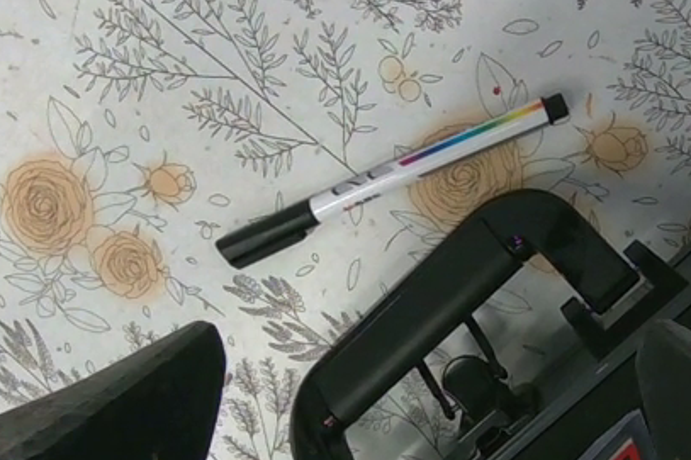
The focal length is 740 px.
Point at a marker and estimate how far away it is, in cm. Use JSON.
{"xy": [284, 228], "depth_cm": 27.6}
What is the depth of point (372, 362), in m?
0.265
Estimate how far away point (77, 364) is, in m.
0.307
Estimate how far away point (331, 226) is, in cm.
28.4
